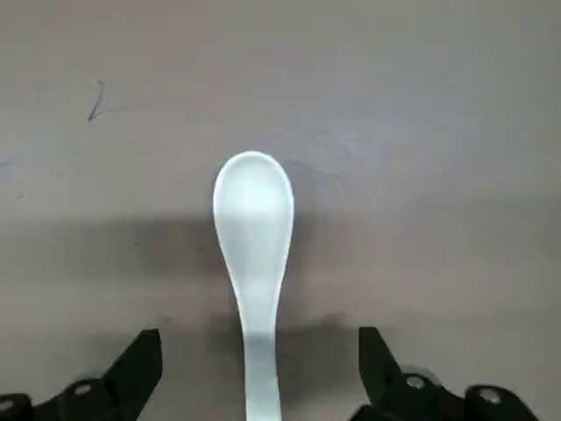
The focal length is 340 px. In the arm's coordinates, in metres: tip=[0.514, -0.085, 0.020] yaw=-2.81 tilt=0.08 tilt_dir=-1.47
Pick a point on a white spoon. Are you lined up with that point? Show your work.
White spoon: at (254, 220)
Going straight down, the gripper lands at: (263, 327)
Offset right in the image ≈ -0.004 m
Offset up in the image ≈ 0.051 m
Image right, in the arm's axes = (cos(yaw), sin(yaw)) = (cos(-2.81), sin(-2.81)) = (-0.946, -0.326)
Image up, in the arm's axes = (-sin(yaw), cos(yaw)) = (0.326, -0.946)
Move = offset right × image right + offset up × image up = -0.004 × (-0.946, -0.326) + 0.051 × (0.326, -0.946) = (0.020, -0.047) m
New position = tip + move = (0.514, -0.085) + (0.020, -0.047) = (0.534, -0.132) m
Distance to move = √(0.020² + (-0.047)²) = 0.051 m
Lined up (within 0.02 m)? 0.051 ≥ 0.02, so no
